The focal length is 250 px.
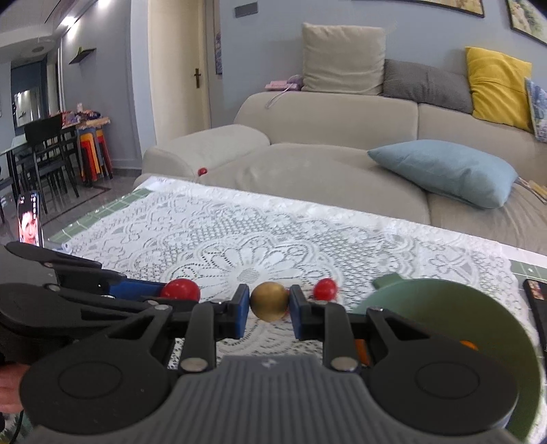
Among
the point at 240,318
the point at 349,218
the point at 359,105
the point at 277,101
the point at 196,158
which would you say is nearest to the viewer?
the point at 240,318

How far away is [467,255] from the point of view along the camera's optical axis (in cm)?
36.8

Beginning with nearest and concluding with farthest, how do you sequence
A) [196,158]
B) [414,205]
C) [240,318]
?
1. [240,318]
2. [414,205]
3. [196,158]

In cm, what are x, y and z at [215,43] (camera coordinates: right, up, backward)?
(-64.3, 216.7, -235.2)

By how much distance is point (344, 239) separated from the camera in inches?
17.15

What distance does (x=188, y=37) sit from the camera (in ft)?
7.339

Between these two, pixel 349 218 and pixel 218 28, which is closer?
pixel 349 218

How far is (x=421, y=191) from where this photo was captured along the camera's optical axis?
25.76 inches

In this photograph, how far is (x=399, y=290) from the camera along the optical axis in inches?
8.28

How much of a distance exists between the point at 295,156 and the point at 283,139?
441 millimetres

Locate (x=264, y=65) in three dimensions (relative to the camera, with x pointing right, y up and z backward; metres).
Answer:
(-0.035, 1.028, -1.358)

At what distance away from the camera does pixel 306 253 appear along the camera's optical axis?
406 millimetres

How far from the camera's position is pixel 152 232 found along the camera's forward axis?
1.579 ft

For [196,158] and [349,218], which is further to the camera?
[196,158]

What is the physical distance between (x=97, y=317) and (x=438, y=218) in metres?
0.668

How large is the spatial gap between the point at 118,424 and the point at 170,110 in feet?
9.488

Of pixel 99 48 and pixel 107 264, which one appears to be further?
pixel 99 48

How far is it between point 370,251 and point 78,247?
0.583 m

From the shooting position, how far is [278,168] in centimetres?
79.2

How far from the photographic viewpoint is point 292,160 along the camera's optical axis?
0.852 meters

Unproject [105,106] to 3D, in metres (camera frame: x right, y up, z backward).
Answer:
(-1.763, 1.323, -2.074)

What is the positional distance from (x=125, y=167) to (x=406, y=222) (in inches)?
105.37

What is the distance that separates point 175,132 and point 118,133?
0.639m
